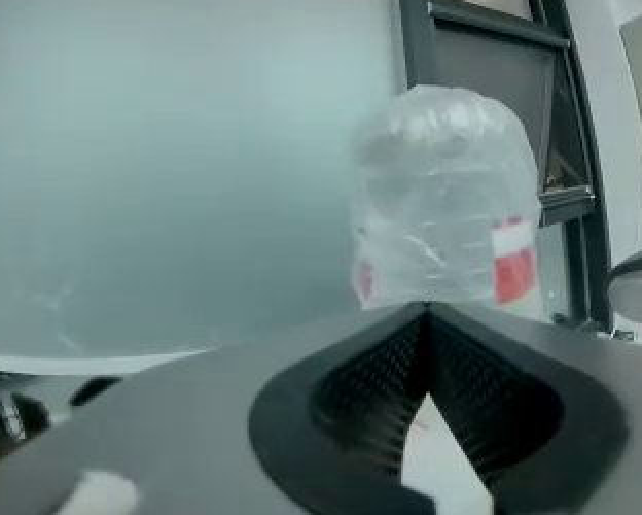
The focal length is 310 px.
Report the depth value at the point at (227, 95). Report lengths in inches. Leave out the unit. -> 34.6
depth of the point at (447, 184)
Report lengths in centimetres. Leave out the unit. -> 28.3
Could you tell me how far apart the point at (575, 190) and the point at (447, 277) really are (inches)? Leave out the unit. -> 51.6
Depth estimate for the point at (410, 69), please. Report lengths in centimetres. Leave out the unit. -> 89.5
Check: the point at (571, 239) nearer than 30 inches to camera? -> no
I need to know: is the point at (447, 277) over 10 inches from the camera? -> yes
